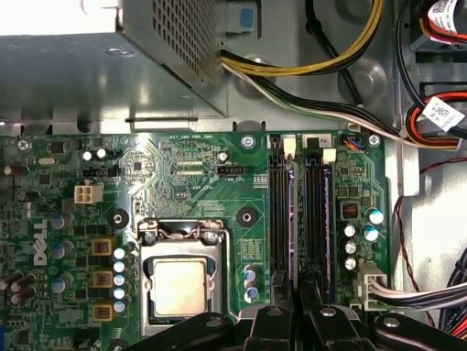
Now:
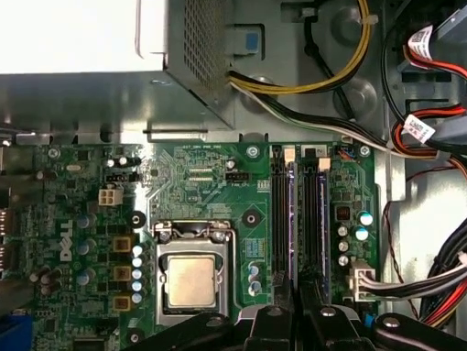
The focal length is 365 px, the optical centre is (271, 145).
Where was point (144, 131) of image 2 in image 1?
[126, 120]
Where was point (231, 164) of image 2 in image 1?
[223, 156]
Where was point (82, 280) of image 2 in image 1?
[58, 288]
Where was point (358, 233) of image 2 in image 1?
[367, 232]
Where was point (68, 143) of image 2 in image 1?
[41, 134]
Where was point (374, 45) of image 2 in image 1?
[385, 21]
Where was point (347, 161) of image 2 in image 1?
[354, 152]
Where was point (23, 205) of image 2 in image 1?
out of view
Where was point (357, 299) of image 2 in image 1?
[367, 308]
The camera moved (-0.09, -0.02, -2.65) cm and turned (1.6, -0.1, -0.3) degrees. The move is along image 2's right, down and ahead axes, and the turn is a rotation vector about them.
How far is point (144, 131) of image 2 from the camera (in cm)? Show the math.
Match in image 1: (126, 120)
Lens distortion: small
Corrected for the turn = (126, 120) rotated by (-1.6, 0.1, 0.3) degrees = (127, 129)
Shift in x = 127 − 144 = -17 px
Pixels from centre = 127 − 271 = -144 px
Depth = (focal length × move right − pixels from centre × move ahead) / shift = (365 × (-0.09) − (-144) × (-2.65)) / (-17) = (-32.85 − 381.6) / (-17) = -414.45 / (-17) = 24.4 cm
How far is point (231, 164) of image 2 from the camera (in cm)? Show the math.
Match in image 1: (223, 156)
Lens distortion: small
Corrected for the turn = (223, 156) rotated by (-1.6, 0.1, 0.3) degrees = (224, 166)
Shift in x = 224 − 231 = -7 px, too small to triangulate
Estimated depth ≈ 23.3 cm
